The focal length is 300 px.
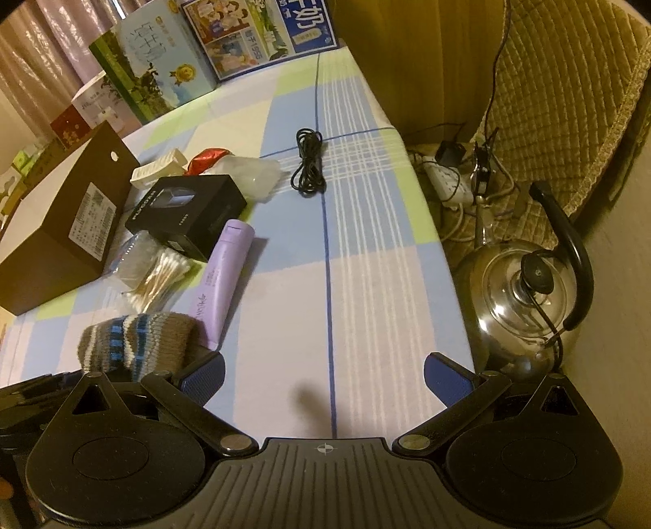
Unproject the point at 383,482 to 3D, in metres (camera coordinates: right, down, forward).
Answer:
(0.011, 0.037, 0.046)

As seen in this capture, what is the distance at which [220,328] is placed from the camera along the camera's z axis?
0.239 metres

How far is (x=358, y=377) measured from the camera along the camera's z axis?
201 mm

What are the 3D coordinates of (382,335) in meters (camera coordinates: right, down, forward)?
(0.042, 0.040, 0.212)

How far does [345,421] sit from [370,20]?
2.559 ft

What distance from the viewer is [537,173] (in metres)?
0.545

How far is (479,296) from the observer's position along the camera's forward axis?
36.1 centimetres

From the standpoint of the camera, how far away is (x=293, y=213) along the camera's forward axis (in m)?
0.295

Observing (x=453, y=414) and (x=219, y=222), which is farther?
(x=219, y=222)

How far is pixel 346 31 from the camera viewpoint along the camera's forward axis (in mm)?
540

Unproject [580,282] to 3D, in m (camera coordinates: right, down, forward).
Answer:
(0.242, 0.002, 0.211)

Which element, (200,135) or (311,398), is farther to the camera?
(200,135)

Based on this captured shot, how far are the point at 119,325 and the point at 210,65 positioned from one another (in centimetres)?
58.5

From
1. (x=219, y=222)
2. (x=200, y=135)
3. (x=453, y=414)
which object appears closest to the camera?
(x=453, y=414)

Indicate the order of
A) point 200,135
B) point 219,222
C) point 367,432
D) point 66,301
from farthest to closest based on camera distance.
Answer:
point 200,135
point 66,301
point 219,222
point 367,432

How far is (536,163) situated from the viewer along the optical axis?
539 mm

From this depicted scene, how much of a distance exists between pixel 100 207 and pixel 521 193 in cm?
84.1

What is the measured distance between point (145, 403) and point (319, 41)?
2.197ft

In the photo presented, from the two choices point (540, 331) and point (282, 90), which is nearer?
point (540, 331)

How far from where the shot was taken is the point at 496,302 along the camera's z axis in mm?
344

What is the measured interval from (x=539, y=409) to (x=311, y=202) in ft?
0.887

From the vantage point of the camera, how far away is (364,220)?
269 mm

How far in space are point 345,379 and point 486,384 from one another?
13.5cm
